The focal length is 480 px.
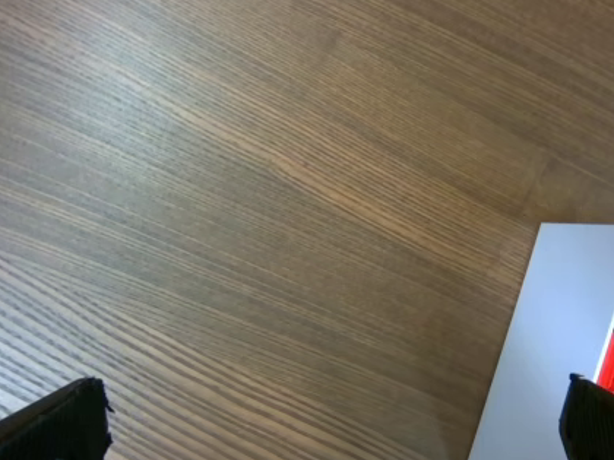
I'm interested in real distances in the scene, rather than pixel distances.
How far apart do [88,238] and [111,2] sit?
0.145 meters

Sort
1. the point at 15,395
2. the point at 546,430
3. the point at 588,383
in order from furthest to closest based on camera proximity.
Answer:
the point at 15,395 > the point at 546,430 > the point at 588,383

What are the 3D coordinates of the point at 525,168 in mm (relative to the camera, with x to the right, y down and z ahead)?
(149, -42, 314)

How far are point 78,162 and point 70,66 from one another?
5.8cm

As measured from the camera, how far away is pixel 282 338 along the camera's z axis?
0.306 m

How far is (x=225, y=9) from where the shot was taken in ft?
0.985

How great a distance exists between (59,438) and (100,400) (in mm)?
16

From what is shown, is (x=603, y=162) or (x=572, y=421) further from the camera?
(x=603, y=162)

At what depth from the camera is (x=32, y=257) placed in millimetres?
296

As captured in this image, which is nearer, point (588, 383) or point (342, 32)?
point (588, 383)

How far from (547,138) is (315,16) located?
6.90 inches

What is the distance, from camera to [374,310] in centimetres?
30.9

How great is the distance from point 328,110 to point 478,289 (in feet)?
0.511

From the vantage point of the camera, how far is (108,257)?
29.9cm

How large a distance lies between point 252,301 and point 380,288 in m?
0.084

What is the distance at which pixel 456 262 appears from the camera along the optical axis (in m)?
0.312

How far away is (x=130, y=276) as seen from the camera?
300mm

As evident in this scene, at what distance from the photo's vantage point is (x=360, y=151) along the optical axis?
1.006ft

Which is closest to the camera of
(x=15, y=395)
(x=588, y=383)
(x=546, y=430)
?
(x=588, y=383)

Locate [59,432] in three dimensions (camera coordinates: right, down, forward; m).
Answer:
(-0.042, 0.034, 0.082)

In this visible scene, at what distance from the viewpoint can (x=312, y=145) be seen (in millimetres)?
305

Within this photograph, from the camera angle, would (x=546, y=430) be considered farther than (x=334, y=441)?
No

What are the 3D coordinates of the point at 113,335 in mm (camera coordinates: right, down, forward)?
(-119, 65, 300)
